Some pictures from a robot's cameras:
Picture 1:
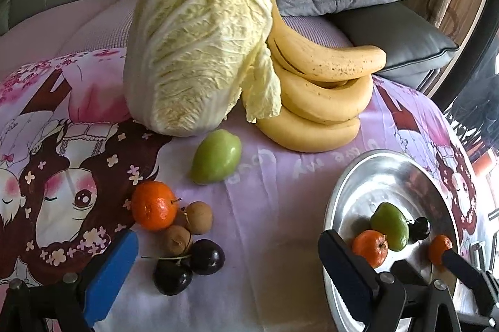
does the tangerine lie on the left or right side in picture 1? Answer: left
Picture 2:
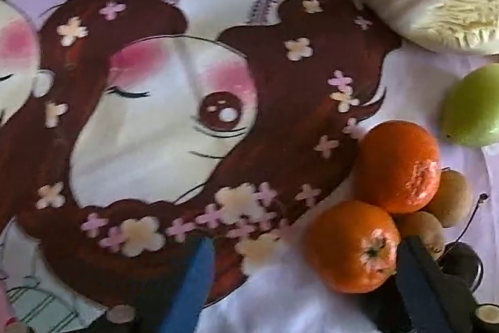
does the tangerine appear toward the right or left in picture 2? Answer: right
